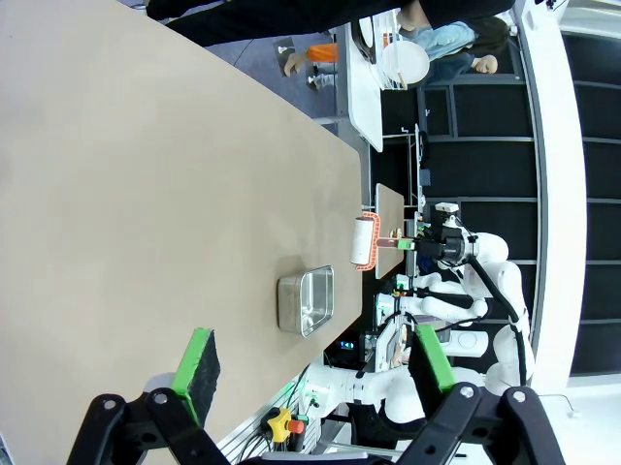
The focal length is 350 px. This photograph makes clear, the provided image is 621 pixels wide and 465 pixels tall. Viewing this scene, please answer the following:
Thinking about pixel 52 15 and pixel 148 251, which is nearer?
pixel 52 15

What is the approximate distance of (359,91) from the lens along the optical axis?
4.298 ft

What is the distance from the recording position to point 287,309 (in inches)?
25.36

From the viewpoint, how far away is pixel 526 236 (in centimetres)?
396.8

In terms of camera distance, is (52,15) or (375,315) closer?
(52,15)

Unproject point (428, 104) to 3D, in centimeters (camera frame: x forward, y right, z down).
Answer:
(448.1, 164.8, -186.4)

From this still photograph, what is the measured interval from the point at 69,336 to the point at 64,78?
9.65 inches

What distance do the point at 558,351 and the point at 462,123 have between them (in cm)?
327.6

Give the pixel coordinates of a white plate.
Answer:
[405, 65]

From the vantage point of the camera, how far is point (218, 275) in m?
0.495

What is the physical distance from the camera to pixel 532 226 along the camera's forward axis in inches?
154.63

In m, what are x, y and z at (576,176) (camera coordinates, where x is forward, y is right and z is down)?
(3.433, 3.304, -0.757)

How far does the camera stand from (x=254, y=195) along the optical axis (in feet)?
1.917

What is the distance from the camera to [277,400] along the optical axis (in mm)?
968

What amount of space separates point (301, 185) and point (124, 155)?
0.465 m

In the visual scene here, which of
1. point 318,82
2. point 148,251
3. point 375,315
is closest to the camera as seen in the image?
point 148,251

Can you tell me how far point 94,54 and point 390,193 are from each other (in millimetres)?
2304

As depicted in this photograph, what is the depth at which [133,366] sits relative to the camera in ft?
1.119
